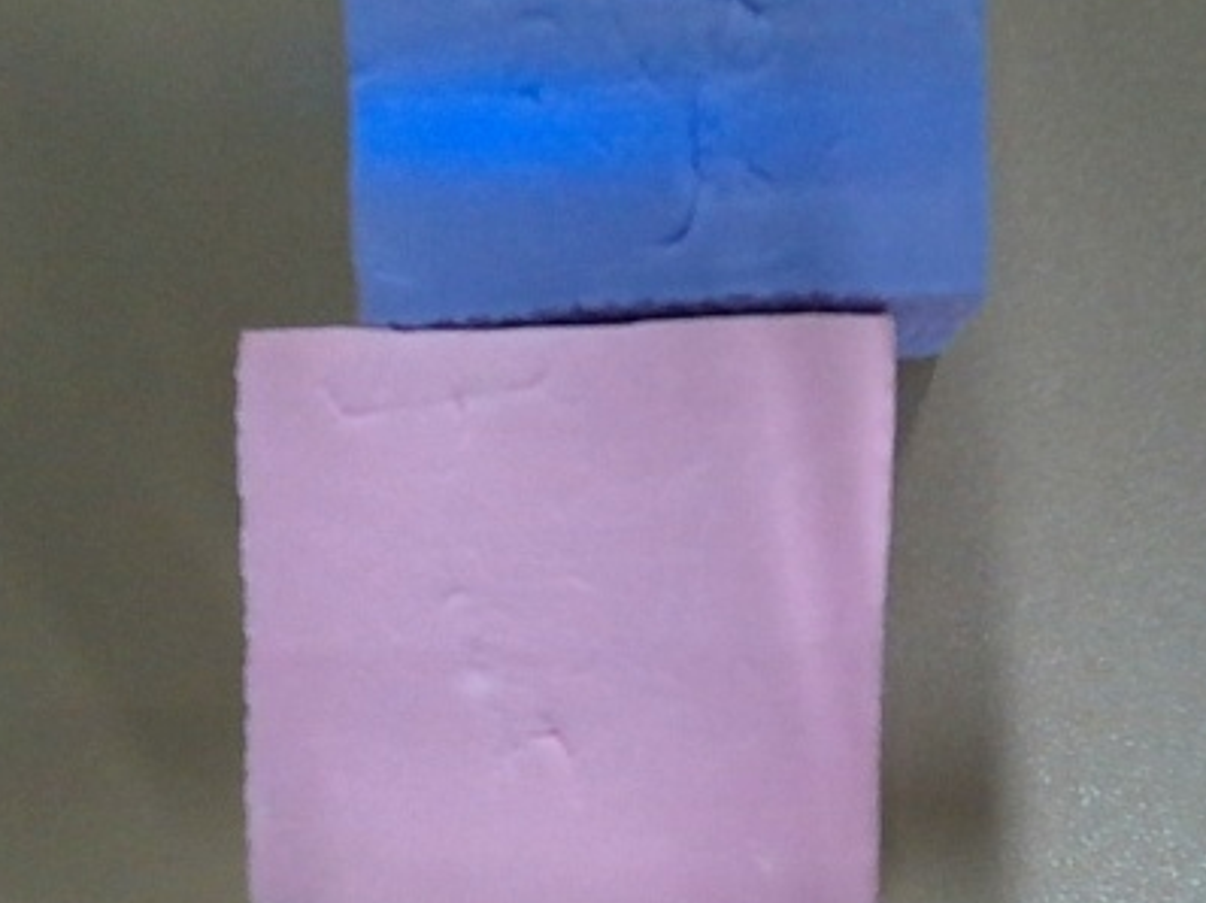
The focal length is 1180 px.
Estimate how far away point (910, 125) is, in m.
0.102
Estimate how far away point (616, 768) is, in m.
0.111
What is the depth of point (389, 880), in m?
0.114
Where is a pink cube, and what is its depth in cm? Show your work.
Pixel: (568, 568)
Edges: (249, 633), (880, 633)
Apparent span = 880 - 249 = 631 px
True span ≈ 6.1 cm
Depth = focal length * true span / apparent span = 1180 * 6.1 / 631 = 11.4 cm
